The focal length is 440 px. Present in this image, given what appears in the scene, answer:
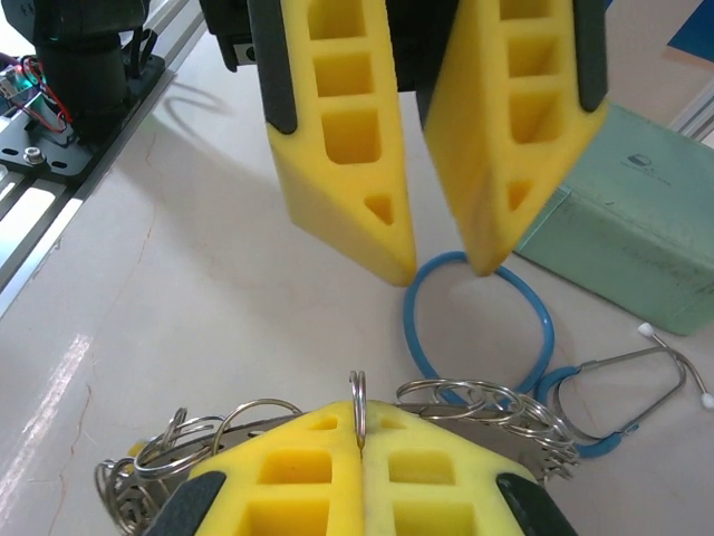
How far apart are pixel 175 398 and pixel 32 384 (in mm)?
78

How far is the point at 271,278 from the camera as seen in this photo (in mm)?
336

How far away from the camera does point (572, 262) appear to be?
41.5cm

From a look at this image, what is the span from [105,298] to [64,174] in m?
0.116

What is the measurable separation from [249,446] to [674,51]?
793 mm

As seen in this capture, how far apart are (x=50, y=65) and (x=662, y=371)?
1.878 feet

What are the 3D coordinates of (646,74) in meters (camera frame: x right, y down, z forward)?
(0.430, -0.286, 0.640)

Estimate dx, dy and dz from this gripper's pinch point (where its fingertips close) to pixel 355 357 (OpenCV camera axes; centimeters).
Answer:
(-0.1, 3.1, 22.1)

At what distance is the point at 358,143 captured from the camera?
8.9cm

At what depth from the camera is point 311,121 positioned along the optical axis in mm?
82

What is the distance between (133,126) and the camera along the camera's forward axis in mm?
395

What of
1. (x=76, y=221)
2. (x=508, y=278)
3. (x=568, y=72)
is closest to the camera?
(x=568, y=72)

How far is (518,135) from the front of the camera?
0.094 meters

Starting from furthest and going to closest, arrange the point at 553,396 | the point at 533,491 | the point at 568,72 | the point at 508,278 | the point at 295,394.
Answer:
1. the point at 508,278
2. the point at 553,396
3. the point at 295,394
4. the point at 568,72
5. the point at 533,491

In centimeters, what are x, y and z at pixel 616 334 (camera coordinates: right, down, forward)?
(24.4, 6.2, 40.6)

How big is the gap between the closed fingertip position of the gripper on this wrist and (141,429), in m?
0.207

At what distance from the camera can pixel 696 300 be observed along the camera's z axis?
0.393 meters

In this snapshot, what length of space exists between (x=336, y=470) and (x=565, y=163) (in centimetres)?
7.1

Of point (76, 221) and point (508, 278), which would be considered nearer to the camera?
point (76, 221)

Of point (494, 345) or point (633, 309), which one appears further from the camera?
point (633, 309)

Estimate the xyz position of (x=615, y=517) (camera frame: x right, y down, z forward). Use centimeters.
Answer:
(17.8, 17.1, 29.7)

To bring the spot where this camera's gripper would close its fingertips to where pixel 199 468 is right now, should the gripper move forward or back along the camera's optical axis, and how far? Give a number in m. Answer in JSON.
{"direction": "back", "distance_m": 0.028}

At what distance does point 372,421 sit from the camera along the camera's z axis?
0.265 feet

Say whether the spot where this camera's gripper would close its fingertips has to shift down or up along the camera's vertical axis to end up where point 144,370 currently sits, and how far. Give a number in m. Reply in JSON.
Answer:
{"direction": "down", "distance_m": 0.029}

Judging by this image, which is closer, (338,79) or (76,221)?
(338,79)

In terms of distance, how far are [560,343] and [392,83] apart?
358 millimetres

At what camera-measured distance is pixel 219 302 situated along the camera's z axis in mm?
312
